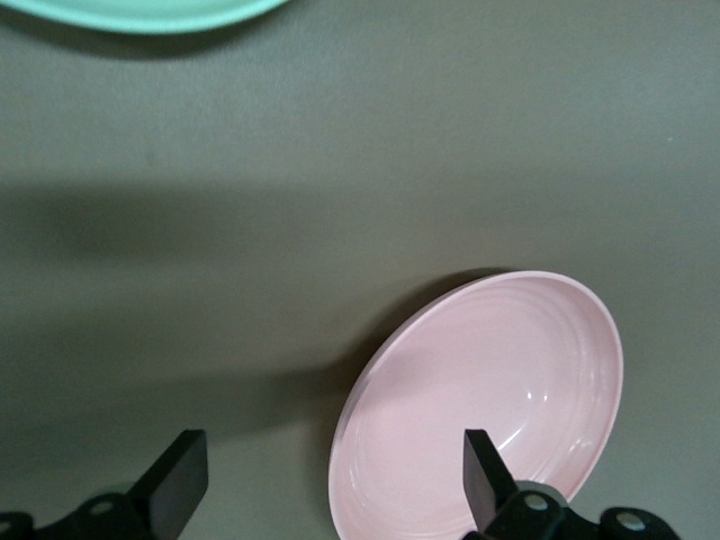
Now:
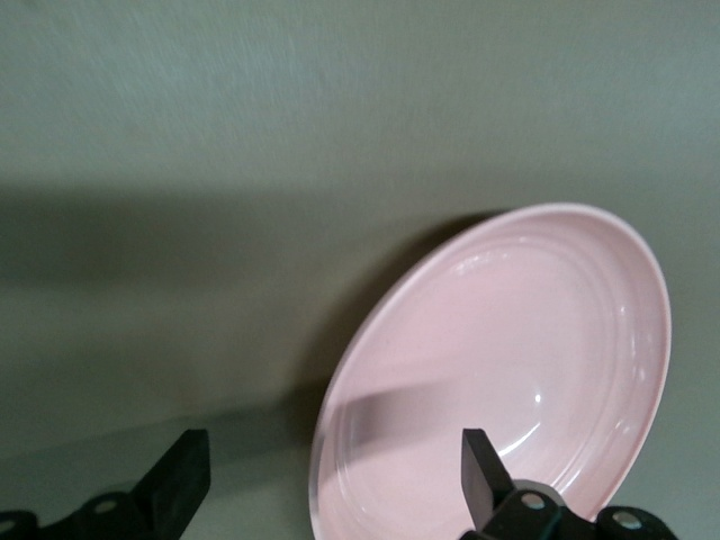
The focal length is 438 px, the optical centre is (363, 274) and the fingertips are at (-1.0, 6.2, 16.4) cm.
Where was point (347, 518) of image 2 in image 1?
[355, 502]
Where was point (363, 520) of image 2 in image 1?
[368, 505]
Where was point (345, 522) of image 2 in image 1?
[355, 506]
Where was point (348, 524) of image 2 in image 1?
[357, 509]
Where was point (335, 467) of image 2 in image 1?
[348, 464]
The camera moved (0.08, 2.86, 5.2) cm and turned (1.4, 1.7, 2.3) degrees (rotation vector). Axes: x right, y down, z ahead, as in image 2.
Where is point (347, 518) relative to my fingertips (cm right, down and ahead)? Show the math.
In image 1: (355, 502)
Lens distortion: small
With the camera's turn undone = (355, 502) rotated by (-1.4, -1.7, -2.3) degrees = (351, 516)
Disparity in x = 351 - 347 = 4 px, too small to triangulate
Estimated depth: about 18.0 cm
Right of the camera = (x - centre x) * depth / focal length = (347 - 363) * 18.0 / 438 = -0.7 cm
Down from the camera = (y - centre y) * depth / focal length = (518 - 274) * 18.0 / 438 = 10.0 cm
Offset = (right, down, depth) - fingertips = (-0.7, 10.0, 18.0) - (-1.0, 6.2, 16.4) = (0.3, 3.8, 1.6) cm
Would closing now pinch that exact spot? no
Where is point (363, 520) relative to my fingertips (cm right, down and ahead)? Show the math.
In image 1: (368, 505)
Lens distortion: small
With the camera's turn undone = (368, 505) rotated by (-1.4, -1.7, -2.3) degrees = (365, 519)
Disparity in x = 365 - 363 = 2 px, too small to triangulate
Estimated depth: about 19.0 cm
Right of the camera = (x - centre x) * depth / focal length = (363 - 363) * 19.0 / 438 = 0.0 cm
Down from the camera = (y - centre y) * depth / focal length = (520 - 274) * 19.0 / 438 = 10.7 cm
Offset = (right, down, depth) - fingertips = (0.0, 10.7, 19.0) - (-1.0, 6.2, 16.4) = (1.0, 4.5, 2.6) cm
Would closing now pinch that exact spot? no
